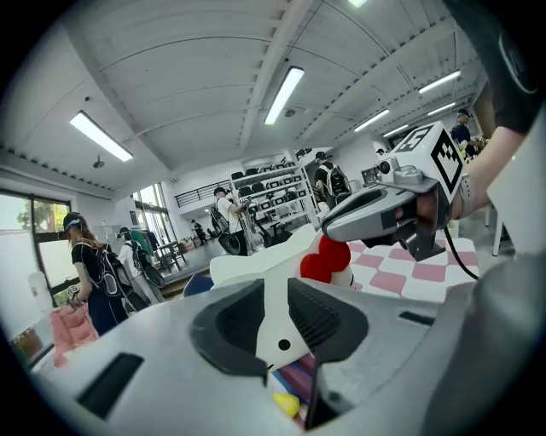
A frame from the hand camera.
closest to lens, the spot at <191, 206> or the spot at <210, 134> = spot at <210, 134>
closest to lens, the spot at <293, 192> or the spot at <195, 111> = spot at <195, 111>
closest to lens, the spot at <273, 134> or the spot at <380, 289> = spot at <380, 289>
